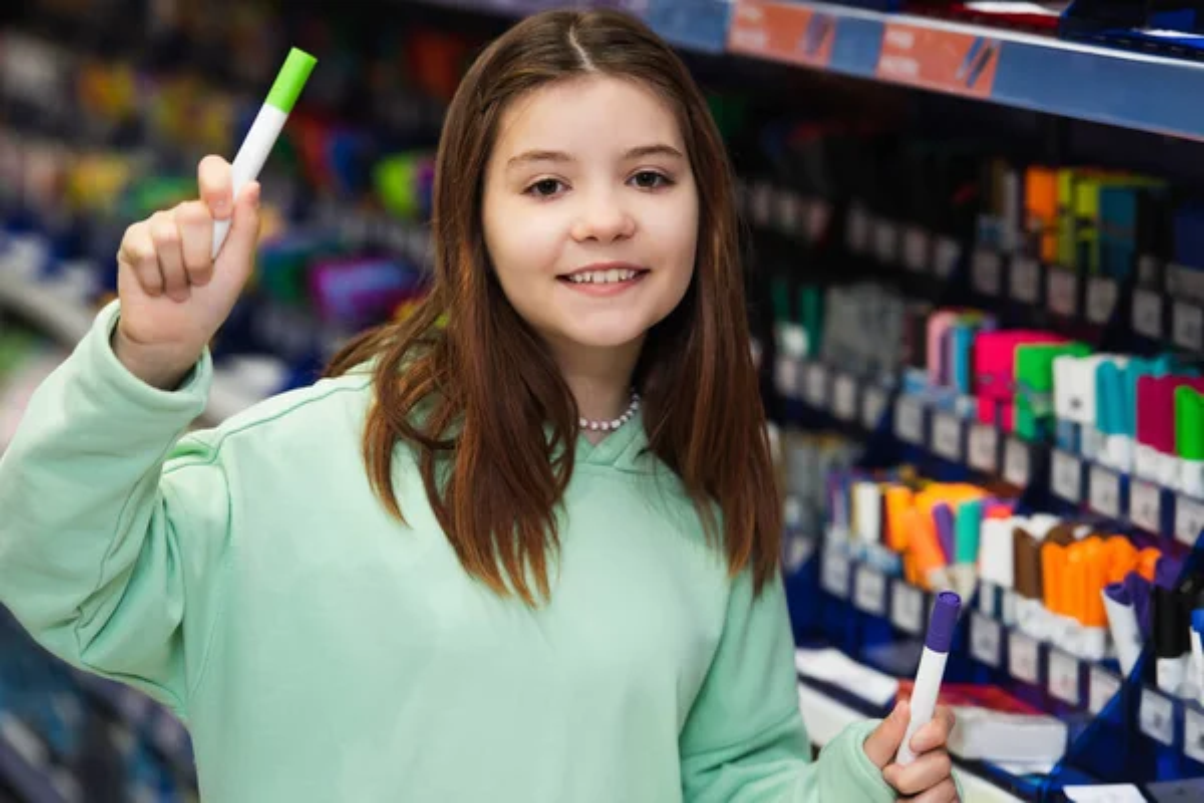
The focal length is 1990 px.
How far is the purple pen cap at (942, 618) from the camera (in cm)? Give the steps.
Edge pixels: (951, 591), (934, 652)
Physical span ≈ 5.4 cm
Span in the image = √((951 − 934)² + (652 − 591)²) = 63 px
Depth = focal length × physical span / span in the image = 1990 × 5.4 / 63 = 170.6 cm
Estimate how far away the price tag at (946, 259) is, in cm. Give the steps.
Edge pixels: (948, 236), (944, 278)
Physical span ≈ 5.6 cm
Span in the image = √((948 − 944)² + (278 − 236)²) = 42 px
Depth = focal length × physical span / span in the image = 1990 × 5.6 / 42 = 265.3 cm
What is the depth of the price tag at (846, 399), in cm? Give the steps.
Edge pixels: (844, 372), (843, 420)
Physical span ≈ 6.7 cm
Span in the image = √((844 − 843)² + (420 − 372)²) = 48 px
Depth = focal length × physical span / span in the image = 1990 × 6.7 / 48 = 277.8 cm
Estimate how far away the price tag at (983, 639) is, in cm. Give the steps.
Edge pixels: (984, 614), (984, 664)
Physical span ≈ 6.1 cm
Span in the image = 664 − 614 = 50 px
Depth = focal length × physical span / span in the image = 1990 × 6.1 / 50 = 242.8 cm
